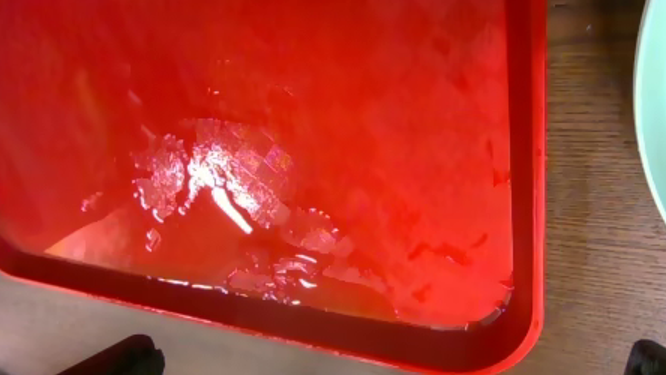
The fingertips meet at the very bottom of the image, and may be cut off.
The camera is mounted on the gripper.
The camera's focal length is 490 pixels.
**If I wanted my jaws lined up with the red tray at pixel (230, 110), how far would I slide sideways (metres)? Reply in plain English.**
To be in line with the red tray at pixel (230, 110), the fingertips should slide 0.073 metres to the left.

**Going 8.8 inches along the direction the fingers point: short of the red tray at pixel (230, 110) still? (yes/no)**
no

